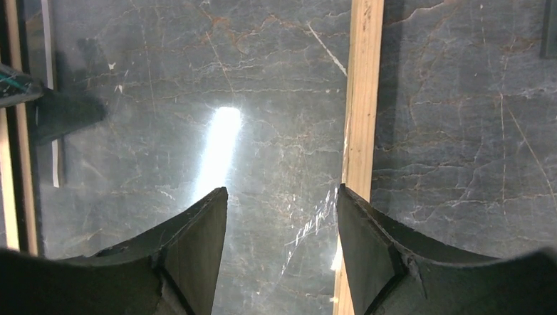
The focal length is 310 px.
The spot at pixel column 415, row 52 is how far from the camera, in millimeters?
186 mm
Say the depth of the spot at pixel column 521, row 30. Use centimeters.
16.2 cm
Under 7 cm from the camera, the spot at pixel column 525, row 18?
No
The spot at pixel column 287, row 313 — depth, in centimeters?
24.8 cm
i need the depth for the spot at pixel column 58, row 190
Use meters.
0.377 m
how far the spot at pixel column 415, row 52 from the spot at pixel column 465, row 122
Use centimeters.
5.2 cm
